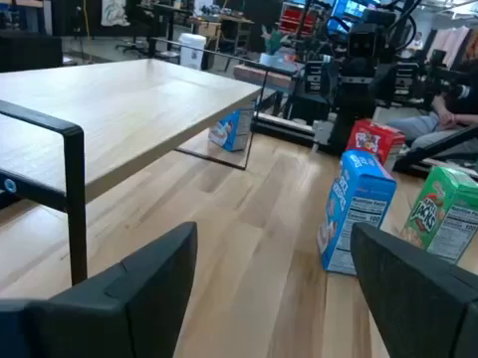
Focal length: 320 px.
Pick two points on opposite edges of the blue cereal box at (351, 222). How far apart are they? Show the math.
Actual span ≈ 13.6 cm
Edges: (335, 270), (374, 156)
Apparent span = √((374 - 335)² + (270 - 156)²) = 120 px
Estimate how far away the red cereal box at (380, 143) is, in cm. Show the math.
Actual span ≈ 8.1 cm
Edges: (352, 131), (398, 152)
Apparent span = √((398 - 352)² + (152 - 131)²) = 51 px
Distance = focal length · actual span / apparent span = 320 · 8.1 / 51 = 50.8 cm
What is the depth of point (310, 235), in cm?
42.9
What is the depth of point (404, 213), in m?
0.539
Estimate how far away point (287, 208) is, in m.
0.482
